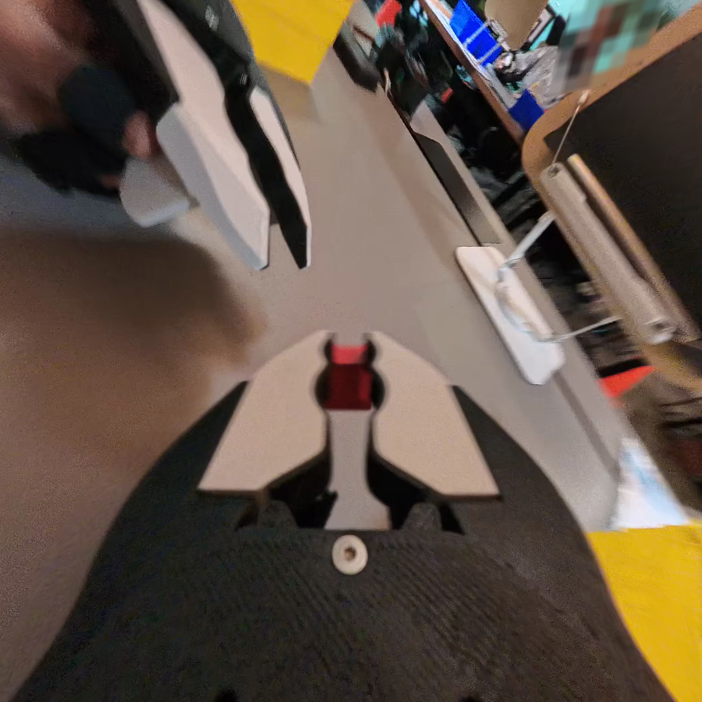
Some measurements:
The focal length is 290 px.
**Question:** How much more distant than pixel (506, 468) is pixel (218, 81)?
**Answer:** Close to 0.049m.

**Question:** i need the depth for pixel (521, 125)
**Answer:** Close to 1.452m.

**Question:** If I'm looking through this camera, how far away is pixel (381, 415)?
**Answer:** It's roughly 0.084m from the lens.

